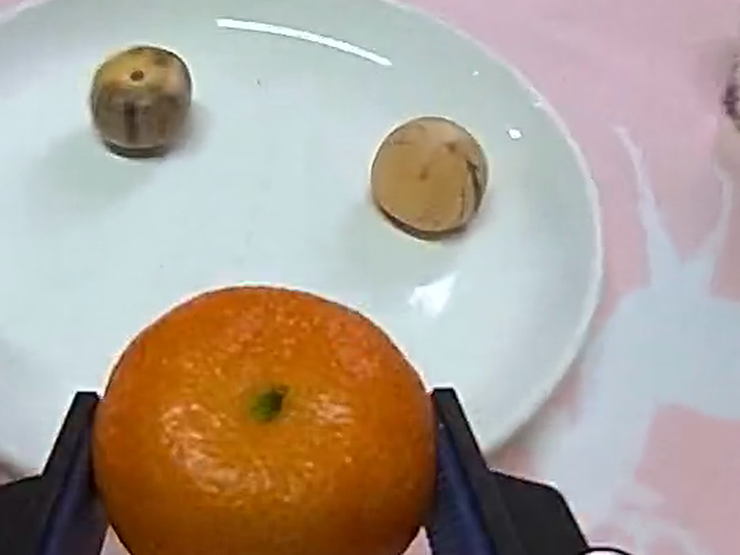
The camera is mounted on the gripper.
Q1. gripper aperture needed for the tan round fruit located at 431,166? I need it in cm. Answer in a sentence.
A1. The width of the tan round fruit located at 431,166 is 4.0 centimeters.

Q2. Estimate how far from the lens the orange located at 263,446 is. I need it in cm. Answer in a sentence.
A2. Looking through the camera, the orange located at 263,446 is about 9.3 centimeters away.

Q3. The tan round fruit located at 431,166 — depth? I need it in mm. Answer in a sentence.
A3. The z-distance from the camera to the tan round fruit located at 431,166 is 281 millimeters.

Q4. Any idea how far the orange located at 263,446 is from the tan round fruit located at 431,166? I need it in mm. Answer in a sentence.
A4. The estimated distance from the tan round fruit located at 431,166 to the orange located at 263,446 is 200 millimeters.

